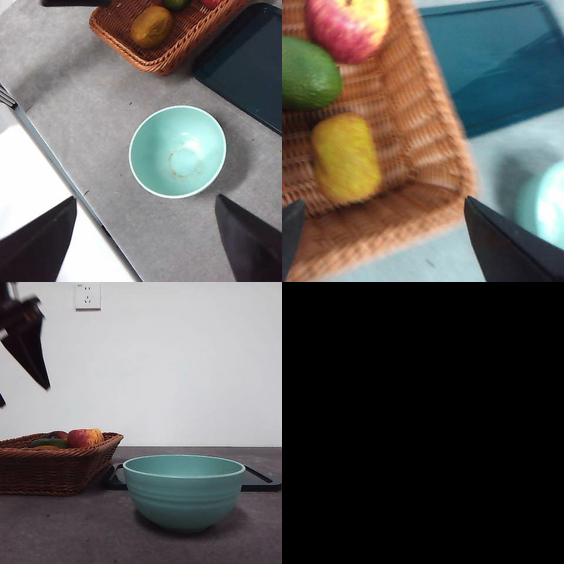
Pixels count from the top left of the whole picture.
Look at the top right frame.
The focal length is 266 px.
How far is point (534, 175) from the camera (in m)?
0.311
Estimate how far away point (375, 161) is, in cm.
21.4
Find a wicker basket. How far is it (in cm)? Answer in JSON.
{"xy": [429, 146], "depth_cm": 24.1}
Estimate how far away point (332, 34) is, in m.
0.214
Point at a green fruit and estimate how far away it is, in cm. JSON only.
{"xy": [288, 72], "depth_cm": 19.9}
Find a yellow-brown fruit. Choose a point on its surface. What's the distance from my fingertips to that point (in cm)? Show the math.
Where the fingertips would meet: at (387, 205), depth ≈ 12.3 cm
Yellow-brown fruit: at (346, 157), depth ≈ 19.9 cm
Forward = object depth - fingertip depth = 19.9 - 12.3 = 7.6 cm
Right of the fingertips ≈ -3.0 cm
Down from the fingertips ≈ -1.7 cm
Straight-line distance = sqrt(forward^2 + right^2 + down^2) = sqrt(7.6^2 + (-3.0)^2 + (-1.7)^2) = 8.3 cm
